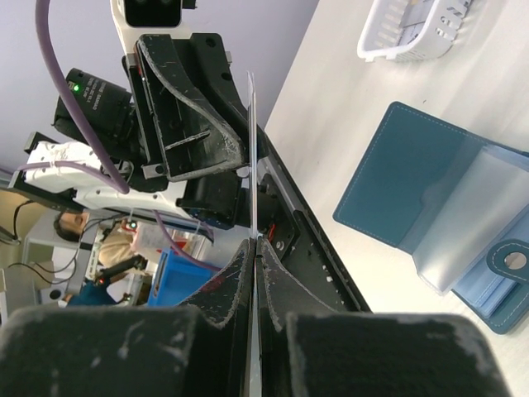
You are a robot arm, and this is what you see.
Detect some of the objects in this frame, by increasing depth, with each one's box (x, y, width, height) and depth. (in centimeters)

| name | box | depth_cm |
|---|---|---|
| white plastic basket | [357, 0, 113, 62] | 35.4 |
| blue plastic bin | [147, 250, 66, 57] | 75.3 |

